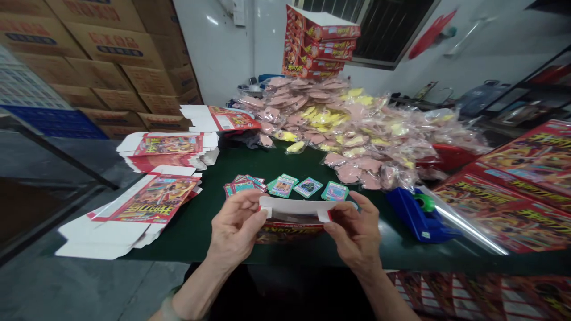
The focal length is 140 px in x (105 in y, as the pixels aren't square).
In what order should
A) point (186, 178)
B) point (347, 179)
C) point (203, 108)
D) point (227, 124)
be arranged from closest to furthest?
1. point (186, 178)
2. point (347, 179)
3. point (227, 124)
4. point (203, 108)

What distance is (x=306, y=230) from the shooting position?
201mm

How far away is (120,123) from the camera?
1.554 m

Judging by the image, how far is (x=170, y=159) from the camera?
39.5 cm

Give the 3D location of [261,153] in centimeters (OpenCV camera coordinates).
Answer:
(-7.6, -4.1, 56.0)

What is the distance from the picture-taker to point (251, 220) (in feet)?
0.558

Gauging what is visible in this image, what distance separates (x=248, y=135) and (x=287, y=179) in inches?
13.48

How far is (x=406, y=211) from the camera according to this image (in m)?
0.363

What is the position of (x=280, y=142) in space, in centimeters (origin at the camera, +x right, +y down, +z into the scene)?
(-0.4, -11.5, 67.0)

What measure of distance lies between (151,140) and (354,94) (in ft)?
2.652

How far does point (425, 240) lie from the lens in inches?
12.27

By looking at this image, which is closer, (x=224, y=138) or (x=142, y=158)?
(x=142, y=158)

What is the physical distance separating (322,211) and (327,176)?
0.314 meters

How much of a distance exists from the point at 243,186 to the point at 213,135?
0.835 feet

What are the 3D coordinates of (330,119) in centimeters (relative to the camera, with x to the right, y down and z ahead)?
(21.8, -24.8, 62.7)

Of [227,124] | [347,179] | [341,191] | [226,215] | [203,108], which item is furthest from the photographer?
[203,108]

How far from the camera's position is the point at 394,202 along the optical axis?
402 mm

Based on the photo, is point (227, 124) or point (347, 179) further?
point (227, 124)

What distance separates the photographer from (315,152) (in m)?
0.619

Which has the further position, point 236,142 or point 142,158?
point 236,142

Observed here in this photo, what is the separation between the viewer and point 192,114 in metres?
0.600

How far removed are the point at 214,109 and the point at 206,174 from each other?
1.586ft

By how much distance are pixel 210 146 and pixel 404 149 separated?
56.6 cm
